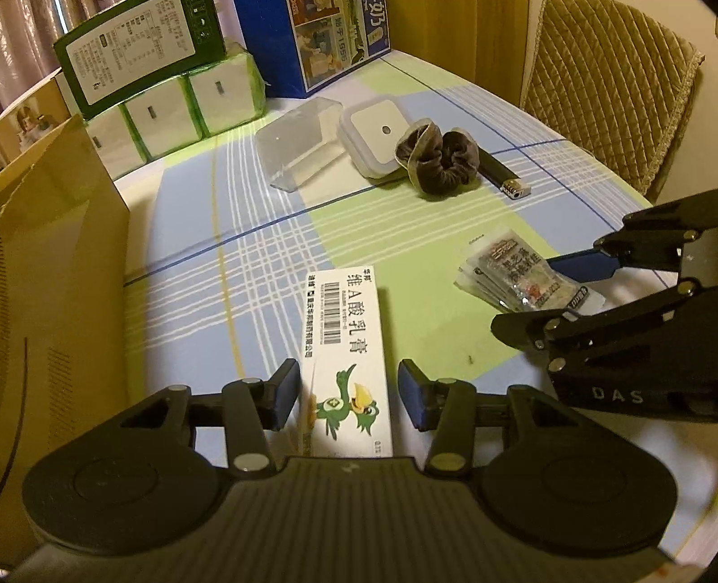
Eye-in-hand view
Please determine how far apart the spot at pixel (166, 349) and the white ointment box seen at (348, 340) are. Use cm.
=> 13.0
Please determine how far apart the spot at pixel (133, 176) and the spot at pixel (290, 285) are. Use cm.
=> 31.3
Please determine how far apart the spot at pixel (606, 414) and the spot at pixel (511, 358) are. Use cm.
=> 6.9
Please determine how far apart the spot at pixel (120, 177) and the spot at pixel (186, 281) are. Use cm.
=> 27.2
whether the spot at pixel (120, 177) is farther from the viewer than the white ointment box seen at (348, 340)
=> Yes
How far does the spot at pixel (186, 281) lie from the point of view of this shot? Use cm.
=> 22.9
